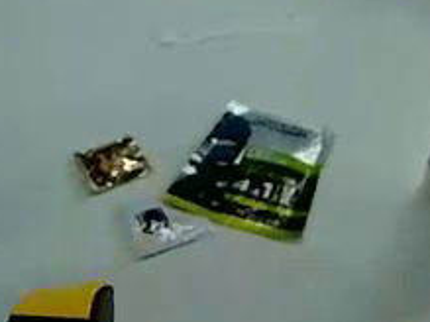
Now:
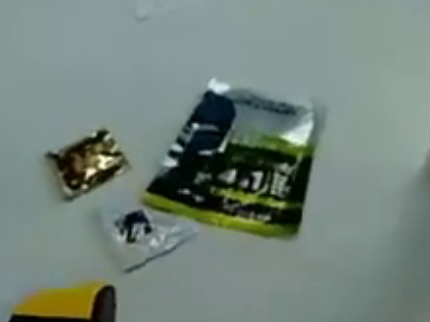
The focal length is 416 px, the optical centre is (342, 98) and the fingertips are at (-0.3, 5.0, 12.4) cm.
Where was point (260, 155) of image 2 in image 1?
[271, 169]
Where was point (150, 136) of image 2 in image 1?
[172, 146]
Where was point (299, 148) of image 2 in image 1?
[307, 166]
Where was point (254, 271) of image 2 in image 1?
[260, 272]
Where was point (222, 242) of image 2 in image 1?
[233, 241]
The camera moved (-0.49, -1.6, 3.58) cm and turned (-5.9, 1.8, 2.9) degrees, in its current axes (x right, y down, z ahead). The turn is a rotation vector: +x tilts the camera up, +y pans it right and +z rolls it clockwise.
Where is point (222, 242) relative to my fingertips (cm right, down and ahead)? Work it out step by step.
Same point in image 1: (233, 241)
Lens distortion: large, but it has little effect on this depth
Without the rotation = (233, 241) rotated by (5.9, -1.8, -2.9) degrees = (229, 201)
Parallax in y = 201 - 242 = -41 px
Pixels from centre = 201 - 98 = 103 px
Depth = (focal length * move down - pixels from centre * move ahead) / parallax = (416 * (-1.6) - 103 * 3.58) / (-41) = (-665.6 - 368.74) / (-41) = -1034.34 / (-41) = 25.2 cm
Right of the camera: about -7.8 cm
Down from the camera: about 9.3 cm
Offset = (right, down, depth) - fingertips = (-7.8, 9.3, 25.2) - (-0.3, 5.0, 12.4) = (-7.5, 4.3, 12.8) cm
Is that point where the fingertips would close? no
